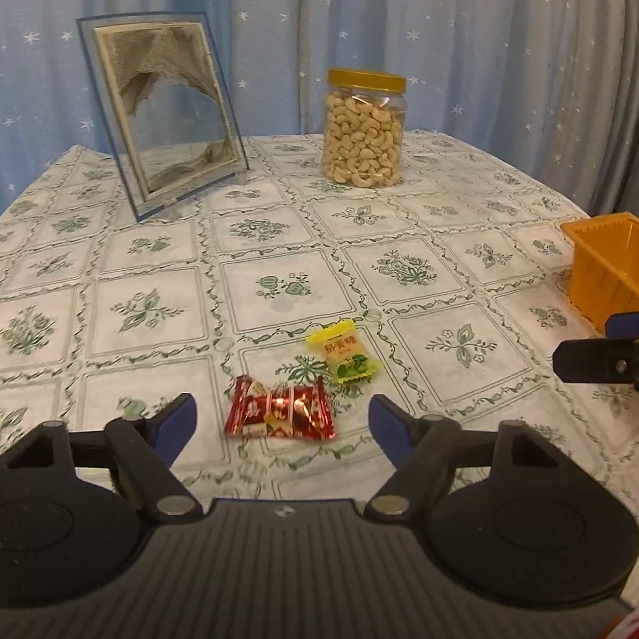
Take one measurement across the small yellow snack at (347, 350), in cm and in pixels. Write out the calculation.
Actual size ≈ 2.4 cm
Opposite edges: (327, 365), (360, 342)
Size in the image = √((360 − 327)² + (365 − 342)²) = 40 px
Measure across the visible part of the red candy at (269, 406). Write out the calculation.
Actual size ≈ 4.9 cm
Opposite edges: (231, 406), (329, 408)
Size in the image = √((329 − 231)² + (408 − 406)²) = 98 px
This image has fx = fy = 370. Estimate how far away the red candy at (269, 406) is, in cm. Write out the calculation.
Distance from the camera = focal length × actual size / size in the image = 370 × 4.9 / 98 = 18.5 cm
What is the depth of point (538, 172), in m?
0.949
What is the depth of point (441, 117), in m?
0.663
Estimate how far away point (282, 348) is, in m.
0.220
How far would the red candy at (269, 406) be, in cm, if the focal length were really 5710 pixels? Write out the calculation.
Distance from the camera = focal length × actual size / size in the image = 5710 × 4.9 / 98 = 285.5 cm
